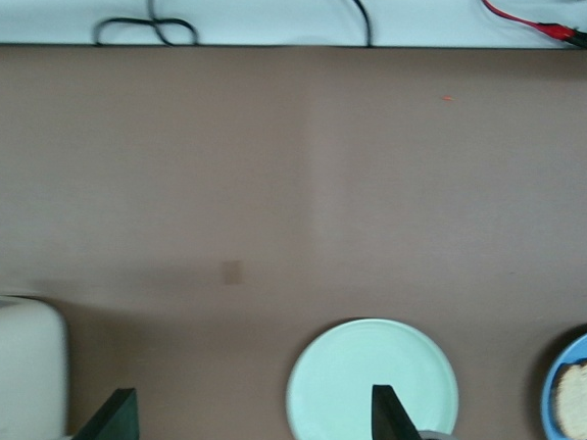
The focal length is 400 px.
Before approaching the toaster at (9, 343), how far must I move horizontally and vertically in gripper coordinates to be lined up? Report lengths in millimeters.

Shift 268 mm to the left and 58 mm down.

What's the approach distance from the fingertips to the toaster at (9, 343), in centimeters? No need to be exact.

Around 23 cm forward.

